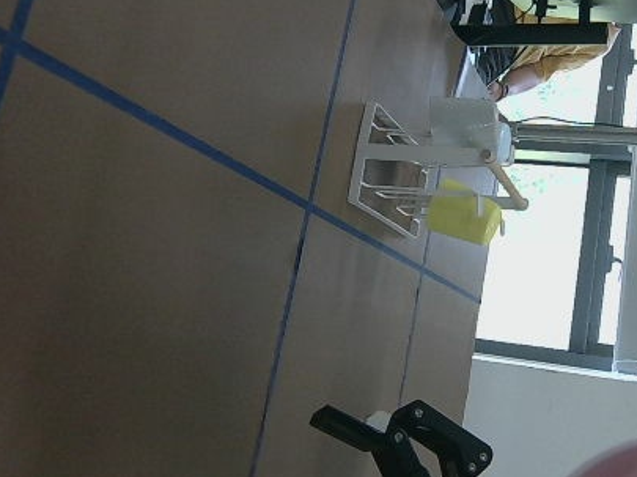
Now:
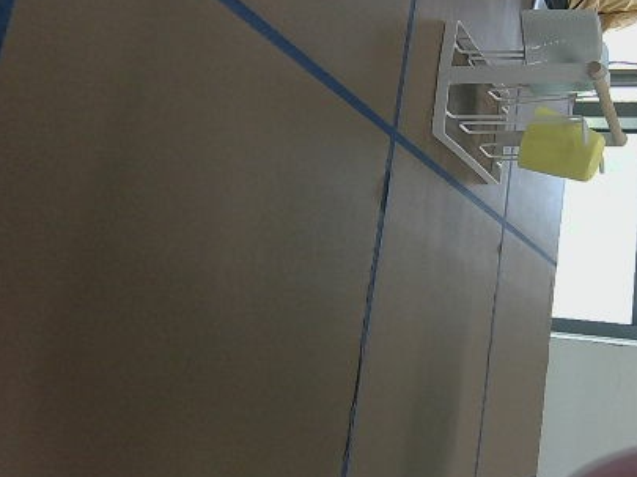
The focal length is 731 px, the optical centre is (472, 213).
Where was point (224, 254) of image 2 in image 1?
[145, 324]
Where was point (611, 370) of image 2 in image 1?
[544, 394]
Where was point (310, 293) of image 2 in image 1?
[222, 349]
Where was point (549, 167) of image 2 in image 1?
[453, 231]
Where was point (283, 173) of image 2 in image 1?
[201, 253]
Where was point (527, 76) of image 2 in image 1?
[434, 155]
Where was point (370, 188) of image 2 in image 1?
[283, 255]
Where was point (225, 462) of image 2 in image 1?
out of view
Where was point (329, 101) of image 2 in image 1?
[247, 189]
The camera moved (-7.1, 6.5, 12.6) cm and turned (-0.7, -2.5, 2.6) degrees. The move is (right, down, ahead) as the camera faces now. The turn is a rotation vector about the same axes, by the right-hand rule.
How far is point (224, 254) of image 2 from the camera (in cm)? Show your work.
Same point in image 1: (145, 324)
Lens distortion: small
With the camera's turn undone = (145, 324) rotated by (0.7, 2.5, -2.6) degrees = (188, 327)
Shift in y = 327 − 254 = 73 px
Pixels from centre = 327 − 213 = 114 px
Depth = (focal length × move down − pixels from centre × move ahead) / shift = (731 × 6.5 − 114 × 12.6) / 73 = (4751.5 − 1436.4) / 73 = 3315.1 / 73 = 45.4 cm
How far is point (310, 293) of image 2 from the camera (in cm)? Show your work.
Same point in image 1: (222, 349)
Lens distortion: small
With the camera's turn undone = (222, 349) rotated by (0.7, 2.5, -2.6) degrees = (264, 348)
Shift in y = 348 − 293 = 55 px
Pixels from centre = 348 − 213 = 135 px
Depth = (focal length × move down − pixels from centre × move ahead) / shift = (731 × 6.5 − 135 × 12.6) / 55 = (4751.5 − 1701) / 55 = 3050.5 / 55 = 55.5 cm
